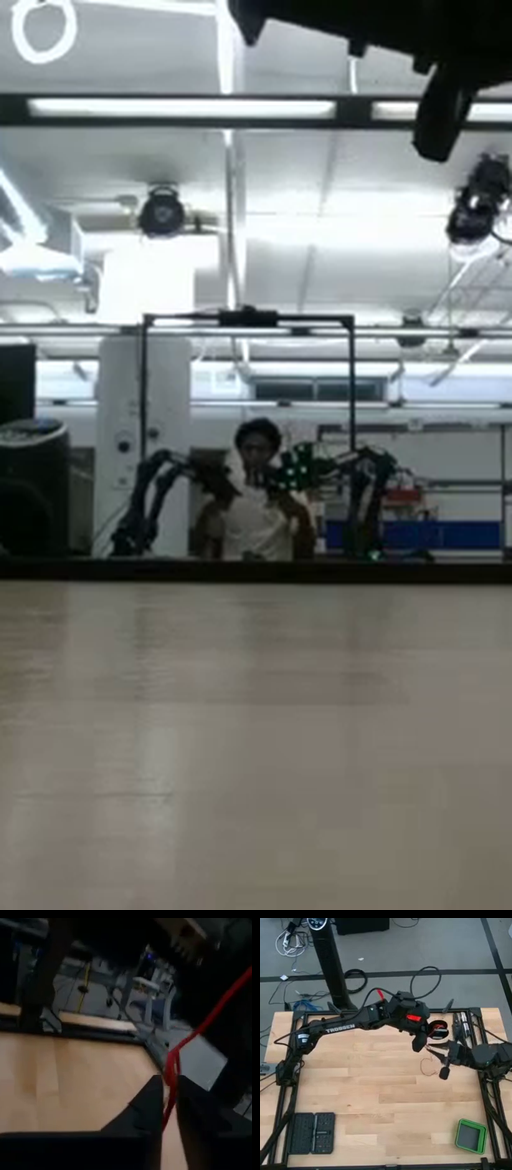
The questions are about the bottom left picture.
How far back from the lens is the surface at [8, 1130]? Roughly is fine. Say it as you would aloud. Three hundred ninety-one millimetres.
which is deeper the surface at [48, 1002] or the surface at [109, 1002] The surface at [109, 1002].
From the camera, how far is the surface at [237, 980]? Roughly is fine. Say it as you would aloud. Ninety-four millimetres.
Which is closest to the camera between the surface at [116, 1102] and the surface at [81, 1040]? The surface at [116, 1102].
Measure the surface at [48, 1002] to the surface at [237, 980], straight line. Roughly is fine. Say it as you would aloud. Five hundred ninety-seven millimetres.
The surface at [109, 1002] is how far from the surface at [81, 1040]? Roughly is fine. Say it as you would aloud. Two thousand six hundred fourteen millimetres.
